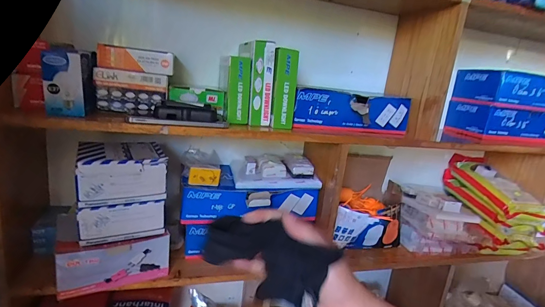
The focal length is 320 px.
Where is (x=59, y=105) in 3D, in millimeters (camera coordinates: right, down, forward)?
(-346, -79, 523)

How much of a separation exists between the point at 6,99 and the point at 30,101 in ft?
0.116

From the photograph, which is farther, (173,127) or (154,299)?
(154,299)

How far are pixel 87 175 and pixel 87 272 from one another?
168 mm

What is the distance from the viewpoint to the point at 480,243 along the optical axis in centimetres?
82.7

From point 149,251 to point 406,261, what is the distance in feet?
1.958

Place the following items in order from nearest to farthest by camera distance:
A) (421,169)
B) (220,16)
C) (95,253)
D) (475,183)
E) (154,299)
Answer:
(95,253)
(154,299)
(220,16)
(475,183)
(421,169)

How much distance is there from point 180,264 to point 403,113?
59.9 cm

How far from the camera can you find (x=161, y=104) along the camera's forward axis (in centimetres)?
55.4

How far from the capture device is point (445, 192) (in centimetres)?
101.2

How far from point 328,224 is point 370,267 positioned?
0.474ft

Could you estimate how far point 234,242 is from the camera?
0.336 metres

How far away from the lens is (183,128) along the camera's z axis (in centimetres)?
55.3

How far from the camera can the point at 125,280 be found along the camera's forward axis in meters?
0.588

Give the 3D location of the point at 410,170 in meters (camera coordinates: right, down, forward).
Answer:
(0.488, 0.061, 1.142)

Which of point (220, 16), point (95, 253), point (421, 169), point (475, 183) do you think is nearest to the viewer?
point (95, 253)

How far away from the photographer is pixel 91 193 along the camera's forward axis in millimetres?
526

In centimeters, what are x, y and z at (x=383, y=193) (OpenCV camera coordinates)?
(32.1, 11.5, 92.9)

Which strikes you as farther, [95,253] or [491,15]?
[491,15]

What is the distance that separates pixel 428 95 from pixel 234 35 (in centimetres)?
49.9

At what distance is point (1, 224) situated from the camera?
1.716 feet

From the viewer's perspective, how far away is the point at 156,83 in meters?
0.596

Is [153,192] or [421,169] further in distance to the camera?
[421,169]
